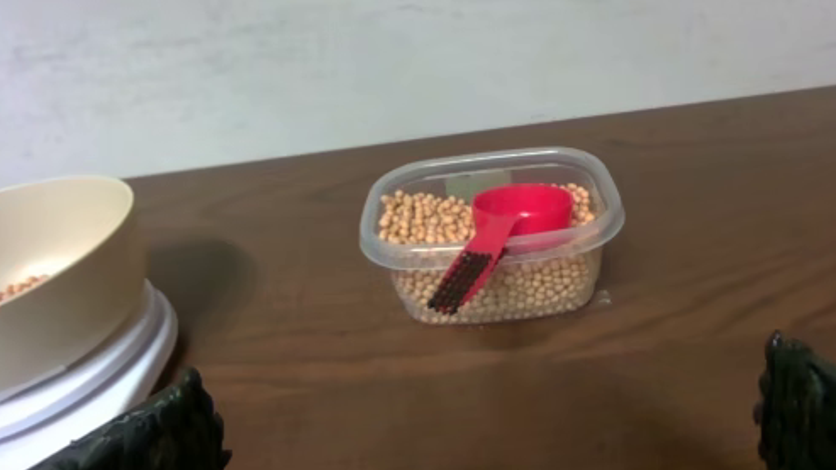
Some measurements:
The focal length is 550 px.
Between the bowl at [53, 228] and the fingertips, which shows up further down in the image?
the fingertips
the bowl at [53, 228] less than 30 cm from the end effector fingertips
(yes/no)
no
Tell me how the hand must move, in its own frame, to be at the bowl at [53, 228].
left 29.1 cm, down 9.4 cm, forward 26.5 cm
